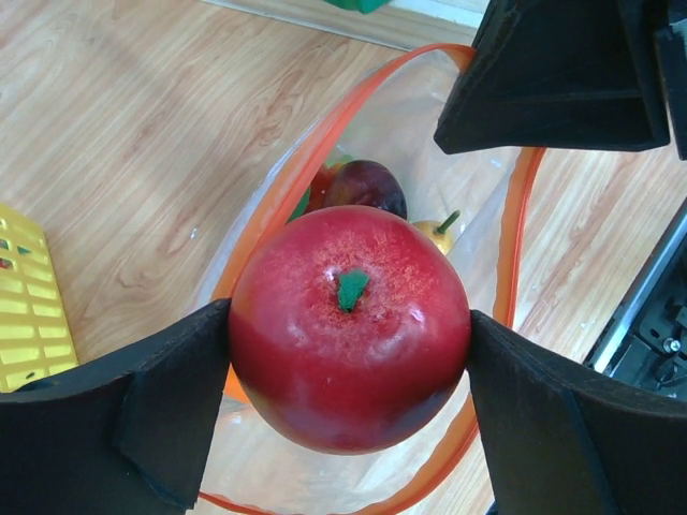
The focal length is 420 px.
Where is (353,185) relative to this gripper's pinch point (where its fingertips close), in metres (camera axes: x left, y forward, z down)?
(-0.003, 0.073, -0.059)

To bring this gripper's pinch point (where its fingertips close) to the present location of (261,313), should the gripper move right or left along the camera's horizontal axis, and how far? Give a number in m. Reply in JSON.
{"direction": "left", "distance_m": 0.023}

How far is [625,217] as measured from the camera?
16.18 inches

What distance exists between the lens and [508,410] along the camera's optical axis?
105 mm

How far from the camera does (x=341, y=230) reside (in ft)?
0.387

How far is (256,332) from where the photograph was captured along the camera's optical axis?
113 mm

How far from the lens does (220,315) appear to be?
130 millimetres

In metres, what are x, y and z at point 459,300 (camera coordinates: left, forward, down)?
(-0.032, 0.123, 0.012)

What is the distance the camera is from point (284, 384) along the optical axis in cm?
10.9

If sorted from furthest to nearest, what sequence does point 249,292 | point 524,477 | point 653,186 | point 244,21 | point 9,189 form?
point 653,186
point 244,21
point 9,189
point 249,292
point 524,477

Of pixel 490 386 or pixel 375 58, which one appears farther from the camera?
pixel 375 58

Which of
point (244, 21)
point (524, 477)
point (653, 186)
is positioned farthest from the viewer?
point (653, 186)

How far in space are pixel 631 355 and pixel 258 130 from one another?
408 mm

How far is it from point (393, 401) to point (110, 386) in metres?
0.066

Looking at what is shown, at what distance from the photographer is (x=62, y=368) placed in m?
0.307

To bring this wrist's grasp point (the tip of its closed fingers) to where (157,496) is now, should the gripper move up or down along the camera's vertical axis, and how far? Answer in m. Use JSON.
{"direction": "down", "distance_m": 0.033}

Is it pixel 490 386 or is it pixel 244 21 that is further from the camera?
pixel 244 21

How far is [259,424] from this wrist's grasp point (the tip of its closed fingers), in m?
0.241

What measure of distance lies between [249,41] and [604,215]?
37.9 centimetres

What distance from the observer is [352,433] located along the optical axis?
0.362ft

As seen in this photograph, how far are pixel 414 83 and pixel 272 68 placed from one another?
0.925 feet

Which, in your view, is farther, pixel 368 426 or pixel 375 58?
pixel 375 58

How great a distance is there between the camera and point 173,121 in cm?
36.7

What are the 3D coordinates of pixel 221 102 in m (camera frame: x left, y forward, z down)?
(0.115, 0.374, -0.142)

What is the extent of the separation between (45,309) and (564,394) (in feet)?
1.160

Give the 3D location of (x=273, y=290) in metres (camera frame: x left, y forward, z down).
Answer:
(0.021, 0.112, 0.008)

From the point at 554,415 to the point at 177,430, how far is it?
0.084m
